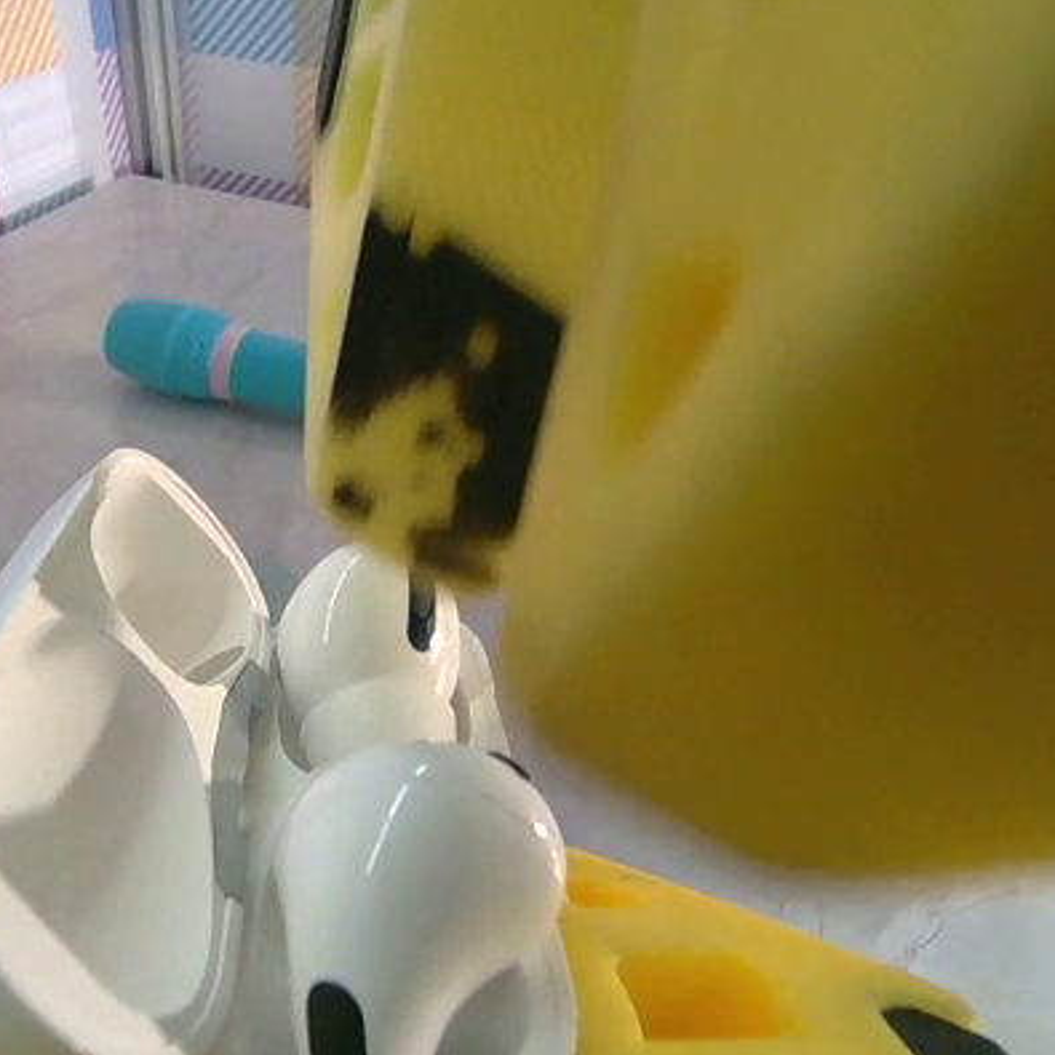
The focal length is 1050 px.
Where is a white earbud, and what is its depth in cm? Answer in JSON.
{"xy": [423, 861], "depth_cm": 5.5}
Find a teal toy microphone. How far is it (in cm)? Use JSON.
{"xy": [190, 353], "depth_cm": 49.2}
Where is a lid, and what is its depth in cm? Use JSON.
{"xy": [84, 848], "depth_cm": 5.7}
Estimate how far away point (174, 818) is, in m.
0.064
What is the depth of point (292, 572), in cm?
41.3
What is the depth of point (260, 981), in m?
0.056
